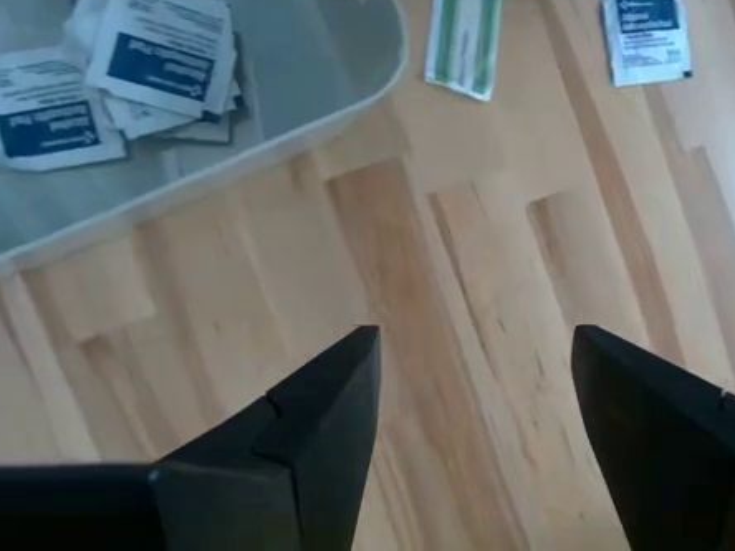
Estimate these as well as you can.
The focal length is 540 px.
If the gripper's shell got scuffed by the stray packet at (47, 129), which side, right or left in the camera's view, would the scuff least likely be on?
Right
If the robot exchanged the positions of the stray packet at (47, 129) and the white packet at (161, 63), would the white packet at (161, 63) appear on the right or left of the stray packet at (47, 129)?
Left
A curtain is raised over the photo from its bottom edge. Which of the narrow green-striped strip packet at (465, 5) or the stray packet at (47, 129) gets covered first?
The stray packet
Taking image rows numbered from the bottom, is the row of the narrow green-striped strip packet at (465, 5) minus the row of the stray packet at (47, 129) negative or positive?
Positive
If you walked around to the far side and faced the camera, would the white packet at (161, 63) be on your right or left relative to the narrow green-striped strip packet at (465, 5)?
Right
